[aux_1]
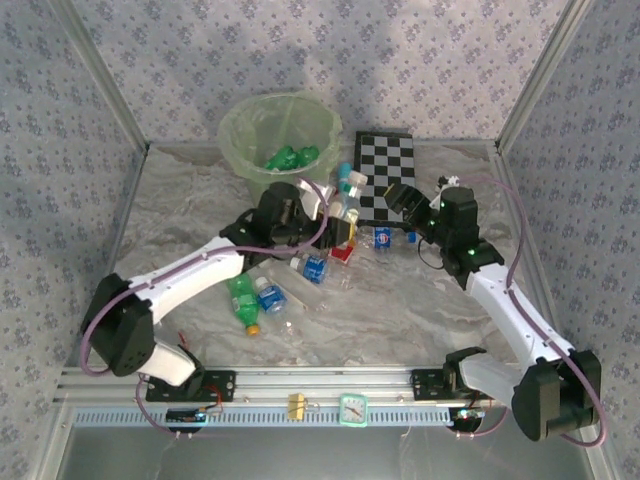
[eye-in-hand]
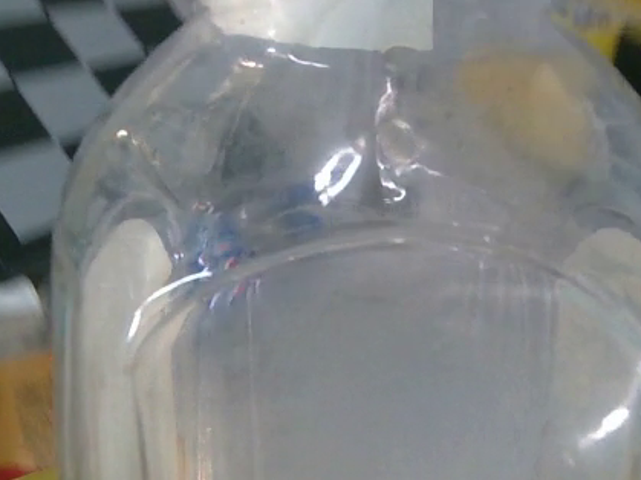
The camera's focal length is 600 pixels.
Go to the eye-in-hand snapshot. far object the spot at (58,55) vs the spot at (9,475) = spot at (58,55)
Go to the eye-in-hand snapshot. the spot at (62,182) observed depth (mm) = 292
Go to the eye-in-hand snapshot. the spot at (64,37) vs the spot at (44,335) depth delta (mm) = 75
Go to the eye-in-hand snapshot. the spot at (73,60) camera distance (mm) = 331
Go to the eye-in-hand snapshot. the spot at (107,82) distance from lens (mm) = 335
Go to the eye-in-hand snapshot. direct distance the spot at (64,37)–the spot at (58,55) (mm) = 15
